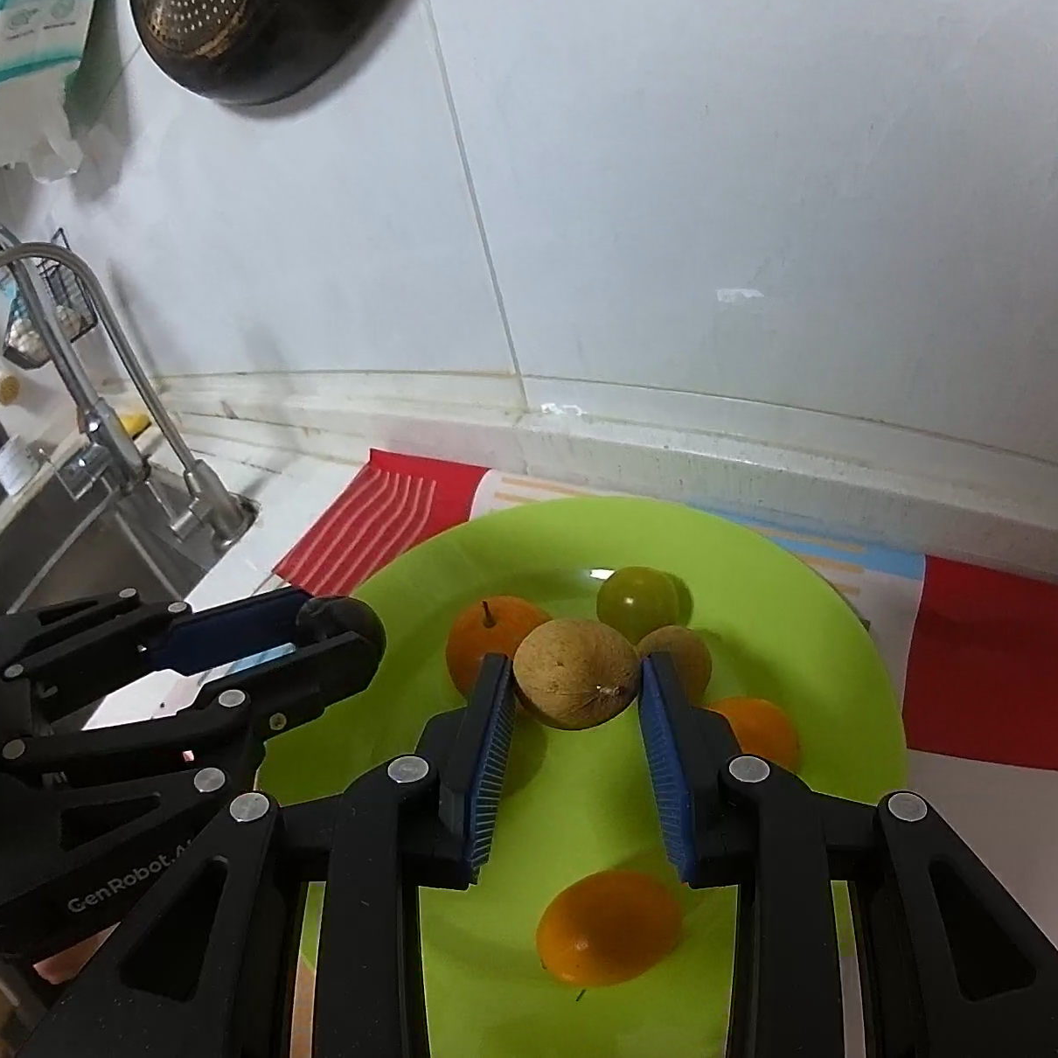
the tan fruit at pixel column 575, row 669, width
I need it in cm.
2.6 cm.
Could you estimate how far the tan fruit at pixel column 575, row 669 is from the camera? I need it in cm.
10.6 cm.
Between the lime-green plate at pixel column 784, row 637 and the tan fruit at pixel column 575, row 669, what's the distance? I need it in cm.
9.9 cm.
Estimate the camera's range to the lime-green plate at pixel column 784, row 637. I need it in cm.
17.4 cm.
